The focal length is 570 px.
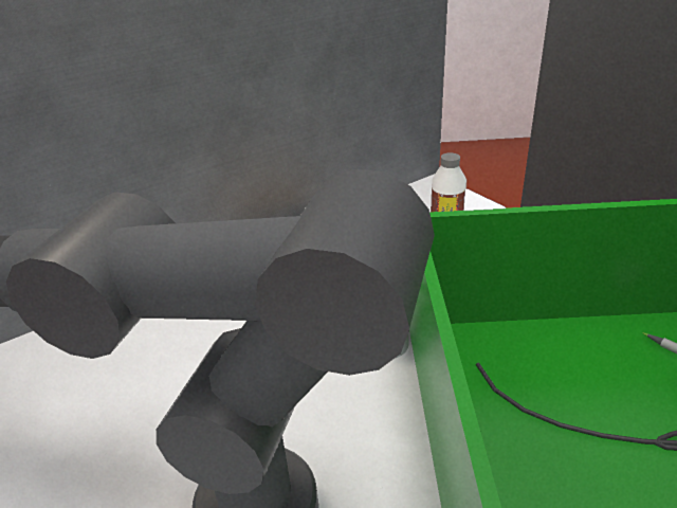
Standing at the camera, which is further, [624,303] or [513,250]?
[624,303]

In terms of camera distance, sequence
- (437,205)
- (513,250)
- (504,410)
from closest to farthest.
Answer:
(504,410) < (513,250) < (437,205)

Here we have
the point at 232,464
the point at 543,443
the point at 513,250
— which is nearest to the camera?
the point at 232,464

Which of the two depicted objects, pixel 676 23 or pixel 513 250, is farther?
pixel 676 23

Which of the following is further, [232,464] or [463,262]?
[463,262]

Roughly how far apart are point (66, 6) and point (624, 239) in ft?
2.349

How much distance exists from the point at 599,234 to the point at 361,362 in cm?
47.8

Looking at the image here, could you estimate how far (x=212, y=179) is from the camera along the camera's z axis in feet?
2.818

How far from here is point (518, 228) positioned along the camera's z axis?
0.680 metres

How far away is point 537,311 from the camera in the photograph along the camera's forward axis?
752 mm

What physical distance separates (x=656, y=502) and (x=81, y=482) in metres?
0.570

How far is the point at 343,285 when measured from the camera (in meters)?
0.299

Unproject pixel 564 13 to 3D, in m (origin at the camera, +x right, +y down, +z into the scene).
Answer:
(0.453, -0.482, 1.136)

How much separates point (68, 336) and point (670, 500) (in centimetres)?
55.3

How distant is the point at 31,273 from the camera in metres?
0.384

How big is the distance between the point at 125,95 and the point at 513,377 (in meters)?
0.602

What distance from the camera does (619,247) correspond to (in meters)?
0.697

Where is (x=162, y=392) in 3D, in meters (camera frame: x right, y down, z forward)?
(-0.214, 0.168, 0.689)

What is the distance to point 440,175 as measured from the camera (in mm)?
904

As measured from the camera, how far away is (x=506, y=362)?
69.6 cm

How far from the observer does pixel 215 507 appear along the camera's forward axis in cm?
51.9

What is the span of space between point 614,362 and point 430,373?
0.266 metres

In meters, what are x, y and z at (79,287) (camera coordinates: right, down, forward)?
(-0.172, 0.022, 0.377)
